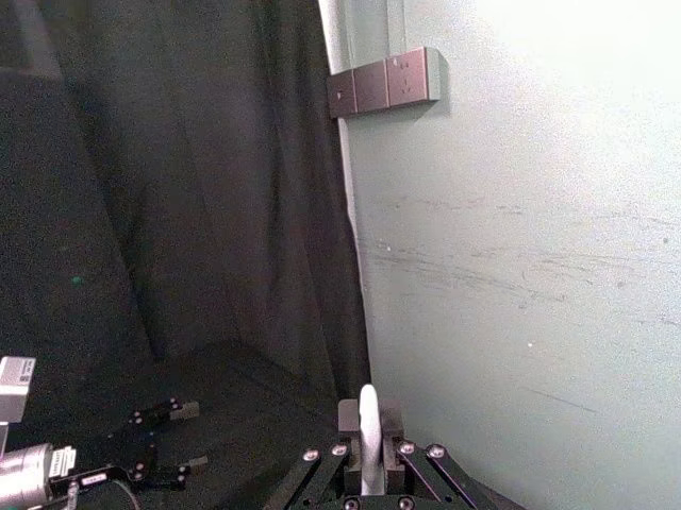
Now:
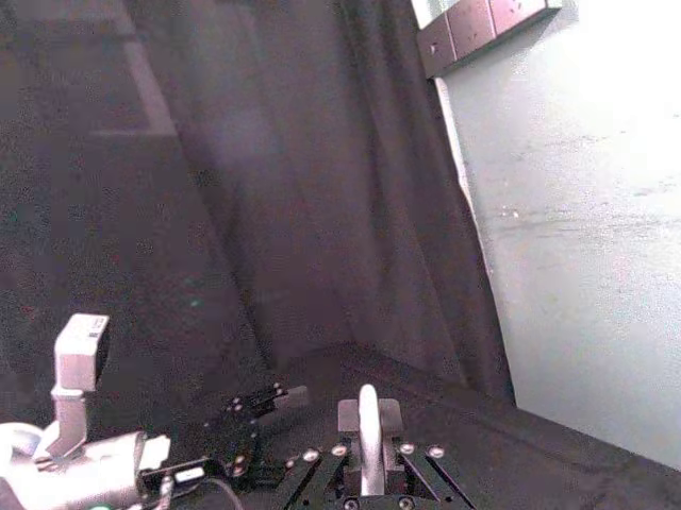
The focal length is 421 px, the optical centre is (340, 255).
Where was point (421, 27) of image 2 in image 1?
[332, 73]
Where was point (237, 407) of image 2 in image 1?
[138, 420]
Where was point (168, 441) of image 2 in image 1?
[74, 452]
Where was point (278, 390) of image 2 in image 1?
[174, 405]
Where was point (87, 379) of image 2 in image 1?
[17, 414]
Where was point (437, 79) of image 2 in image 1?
[340, 119]
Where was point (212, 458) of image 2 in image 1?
[115, 466]
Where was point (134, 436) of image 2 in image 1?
[43, 449]
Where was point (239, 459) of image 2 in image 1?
[140, 466]
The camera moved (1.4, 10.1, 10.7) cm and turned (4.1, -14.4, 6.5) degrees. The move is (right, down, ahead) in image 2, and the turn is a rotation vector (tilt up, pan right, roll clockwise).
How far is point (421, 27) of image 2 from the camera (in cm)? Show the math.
Match in image 1: (332, 73)
Lens distortion: small
Corrected for the turn = (332, 73) rotated by (-4.1, 14.4, -6.5) degrees = (419, 100)
Parallax in y = 100 - 27 = 73 px
Pixels from centre = 100 - 255 = -155 px
Depth = (focal length · move down - pixels from centre · move ahead) / parallax = (421 · 10.1 - (-155) · 10.7) / 73 = (4252.1 - (-1658.5)) / 73 = 5910.6 / 73 = 81.0 cm
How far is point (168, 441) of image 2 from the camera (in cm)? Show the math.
Match in image 1: (74, 452)
Lens distortion: small
Corrected for the turn = (74, 452) rotated by (-4.1, 14.4, -6.5) degrees = (220, 487)
Parallax in x = 220 - 168 = 52 px
Pixels from centre = 220 - 340 = -120 px
Depth = (focal length · move right - pixels from centre · move ahead) / parallax = (421 · 1.4 - (-120) · 10.7) / 52 = (589.4 - (-1284)) / 52 = 1873.4 / 52 = 36.0 cm
